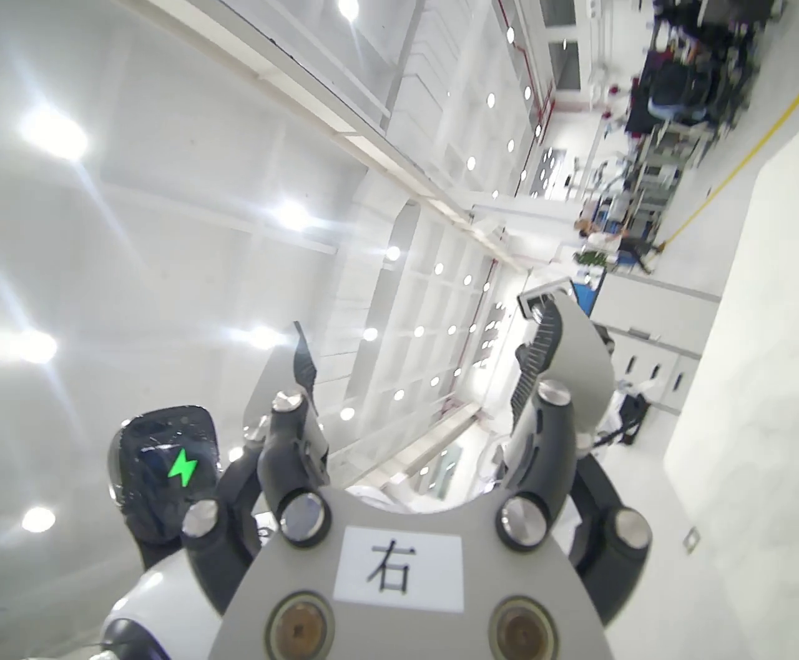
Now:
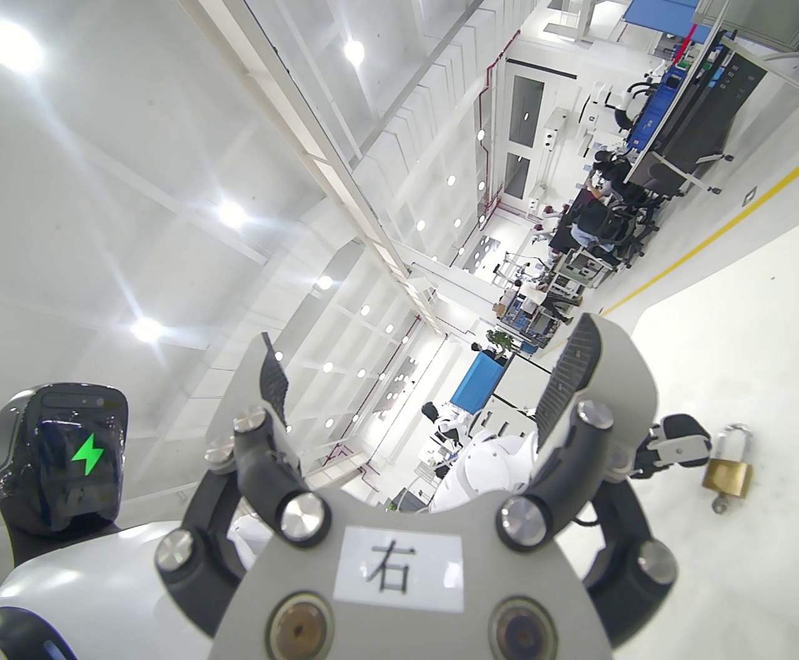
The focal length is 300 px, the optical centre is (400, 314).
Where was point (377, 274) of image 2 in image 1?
[441, 229]
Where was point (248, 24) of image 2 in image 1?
[240, 29]
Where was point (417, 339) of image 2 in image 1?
[498, 283]
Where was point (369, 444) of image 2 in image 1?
[476, 393]
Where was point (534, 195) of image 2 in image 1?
[594, 80]
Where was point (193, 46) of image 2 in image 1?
[202, 74]
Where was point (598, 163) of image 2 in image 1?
[660, 14]
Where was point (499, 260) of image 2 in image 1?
[569, 171]
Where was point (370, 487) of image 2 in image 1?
[487, 432]
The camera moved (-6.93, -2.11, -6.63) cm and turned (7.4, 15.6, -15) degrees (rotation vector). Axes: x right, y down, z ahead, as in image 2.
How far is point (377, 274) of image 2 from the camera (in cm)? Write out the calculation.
In image 1: (441, 229)
Lens distortion: small
Corrected for the turn = (441, 229) rotated by (-7.4, -15.6, 15) degrees = (375, 272)
Shift in x = 375 - 377 = -2 px, too small to triangulate
Depth by eye ≈ 620.0 cm
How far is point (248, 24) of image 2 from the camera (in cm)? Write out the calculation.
In image 1: (240, 29)
Lens distortion: too large to triangulate
Depth by eye ≈ 263.5 cm
